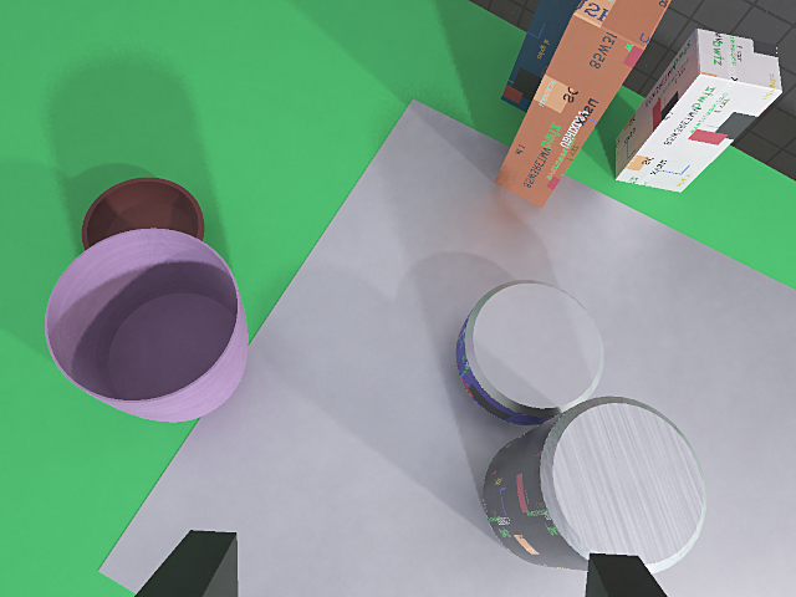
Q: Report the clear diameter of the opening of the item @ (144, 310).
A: About 8.8 cm.
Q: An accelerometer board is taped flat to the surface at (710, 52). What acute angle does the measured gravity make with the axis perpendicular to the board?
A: About 0°.
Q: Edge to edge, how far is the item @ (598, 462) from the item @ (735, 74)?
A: About 20.0 cm.
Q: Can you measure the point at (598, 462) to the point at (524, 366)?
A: About 9.8 cm.
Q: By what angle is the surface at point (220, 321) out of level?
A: About 0°.
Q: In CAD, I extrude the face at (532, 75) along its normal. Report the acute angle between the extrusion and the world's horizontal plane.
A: About 0°.
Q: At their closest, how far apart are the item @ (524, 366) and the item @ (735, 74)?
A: About 12.1 cm.
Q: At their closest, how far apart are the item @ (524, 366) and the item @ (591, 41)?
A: About 7.2 cm.
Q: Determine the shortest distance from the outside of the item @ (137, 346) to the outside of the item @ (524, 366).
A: About 12.4 cm.
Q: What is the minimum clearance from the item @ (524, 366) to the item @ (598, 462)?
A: About 0.5 cm.
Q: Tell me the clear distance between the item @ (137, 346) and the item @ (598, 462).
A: About 15.0 cm.
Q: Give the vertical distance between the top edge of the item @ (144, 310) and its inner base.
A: About 7.2 cm.
